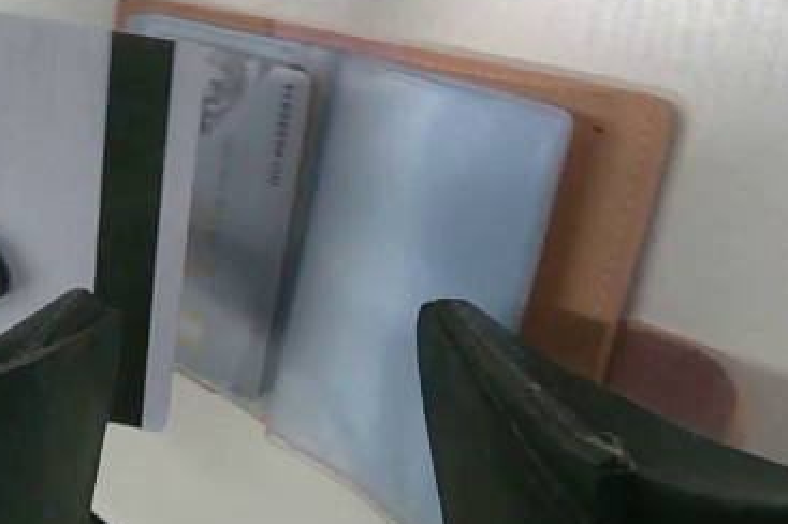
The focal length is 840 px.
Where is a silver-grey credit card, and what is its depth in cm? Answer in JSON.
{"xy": [252, 142], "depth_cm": 20.3}
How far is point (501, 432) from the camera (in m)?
0.096
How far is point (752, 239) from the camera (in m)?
0.142
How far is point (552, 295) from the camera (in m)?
0.162
